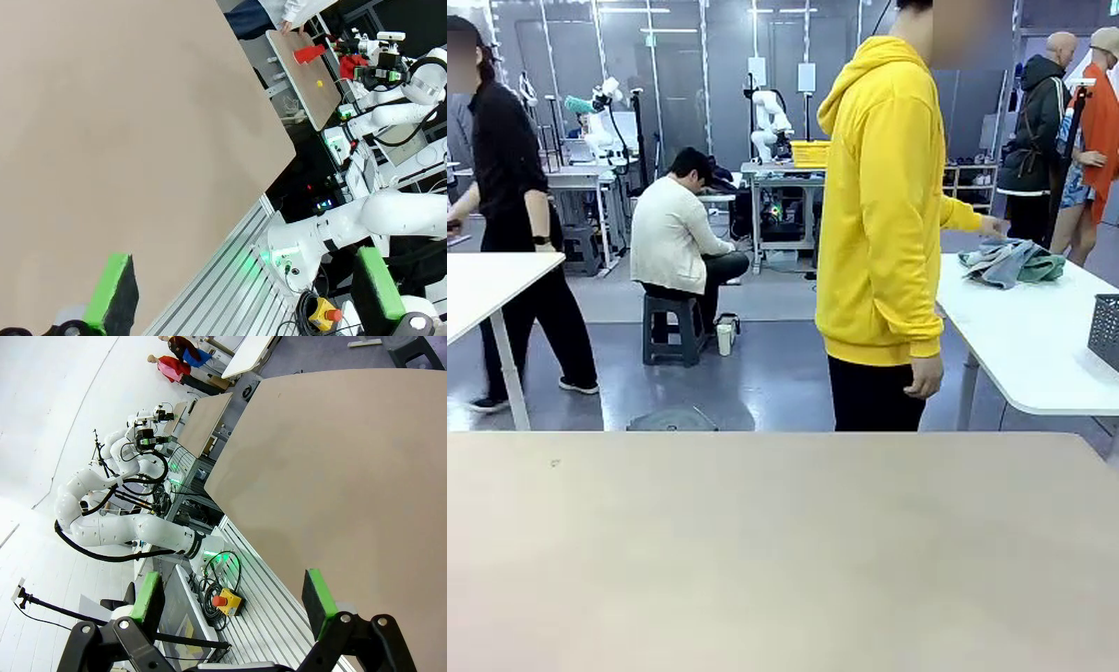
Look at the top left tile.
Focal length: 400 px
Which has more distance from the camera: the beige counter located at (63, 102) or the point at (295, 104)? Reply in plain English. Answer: The point at (295, 104).
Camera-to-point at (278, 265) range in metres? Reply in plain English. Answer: 1.071 m from the camera.
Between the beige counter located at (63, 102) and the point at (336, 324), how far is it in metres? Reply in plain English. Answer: Somewhere around 0.982 m.
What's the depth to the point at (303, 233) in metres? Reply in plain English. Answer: Depth: 1.055 m.
